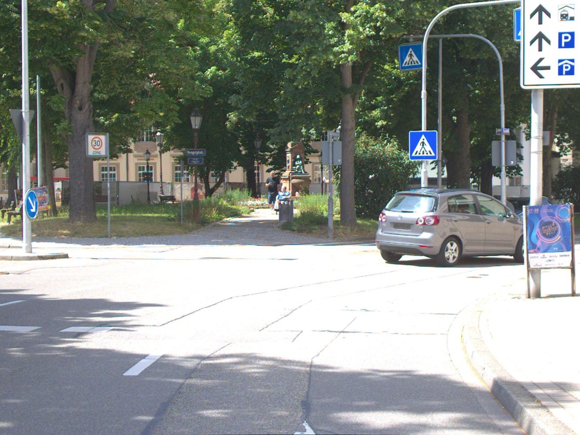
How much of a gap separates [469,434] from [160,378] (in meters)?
3.16

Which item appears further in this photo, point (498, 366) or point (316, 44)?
point (316, 44)

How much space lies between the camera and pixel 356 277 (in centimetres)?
2220

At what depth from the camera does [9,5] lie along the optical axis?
34.3 meters

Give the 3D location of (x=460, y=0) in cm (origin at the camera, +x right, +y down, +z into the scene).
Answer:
(536, -677, 3899)

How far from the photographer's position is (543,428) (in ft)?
25.6

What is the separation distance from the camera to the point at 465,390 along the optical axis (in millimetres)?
9804

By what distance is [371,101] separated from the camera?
42121 millimetres

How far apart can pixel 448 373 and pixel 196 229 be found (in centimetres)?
2781

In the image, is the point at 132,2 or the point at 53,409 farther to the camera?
the point at 132,2

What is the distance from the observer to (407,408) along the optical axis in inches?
355

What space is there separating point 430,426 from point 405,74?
131 feet

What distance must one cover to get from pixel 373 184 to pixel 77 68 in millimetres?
13821

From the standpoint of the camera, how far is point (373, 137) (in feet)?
156

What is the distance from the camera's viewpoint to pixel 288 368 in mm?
10948

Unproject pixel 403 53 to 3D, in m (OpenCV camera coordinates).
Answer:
(3.75, -5.39, 41.10)

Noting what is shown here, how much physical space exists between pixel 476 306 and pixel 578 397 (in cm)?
868

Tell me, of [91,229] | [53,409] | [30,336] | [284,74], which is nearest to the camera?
[53,409]

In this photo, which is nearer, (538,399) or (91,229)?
(538,399)

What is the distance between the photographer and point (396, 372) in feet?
35.6

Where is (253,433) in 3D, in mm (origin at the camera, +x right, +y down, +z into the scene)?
(-232, 1376, 7989)

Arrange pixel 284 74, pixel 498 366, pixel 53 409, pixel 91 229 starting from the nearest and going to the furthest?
pixel 53 409 < pixel 498 366 < pixel 91 229 < pixel 284 74

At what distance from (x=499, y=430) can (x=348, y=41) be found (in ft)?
99.5
